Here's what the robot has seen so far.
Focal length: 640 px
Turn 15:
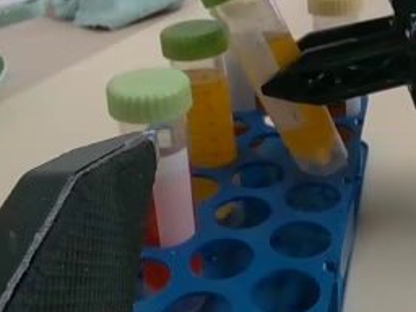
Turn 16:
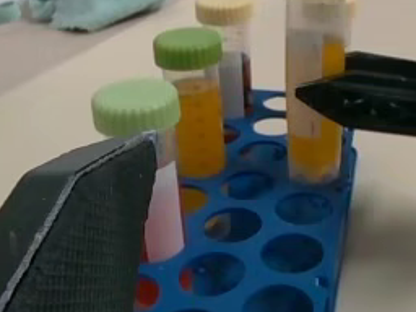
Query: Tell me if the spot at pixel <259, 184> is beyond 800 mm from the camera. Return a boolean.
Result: False
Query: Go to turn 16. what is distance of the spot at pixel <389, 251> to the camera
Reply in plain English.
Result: The distance from the camera to the spot at pixel <389, 251> is 347 mm.
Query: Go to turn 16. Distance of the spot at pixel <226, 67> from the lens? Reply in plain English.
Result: The spot at pixel <226, 67> appears at a camera distance of 395 mm.
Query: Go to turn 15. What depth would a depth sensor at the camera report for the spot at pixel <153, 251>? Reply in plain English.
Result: In camera coordinates, the spot at pixel <153, 251> has a depth of 295 mm.
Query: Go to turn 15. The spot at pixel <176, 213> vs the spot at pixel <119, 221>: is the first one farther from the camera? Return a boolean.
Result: True
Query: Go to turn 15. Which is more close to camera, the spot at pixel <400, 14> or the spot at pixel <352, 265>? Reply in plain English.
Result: In the comparison between the spot at pixel <400, 14> and the spot at pixel <352, 265>, the closer to the camera is the spot at pixel <400, 14>.
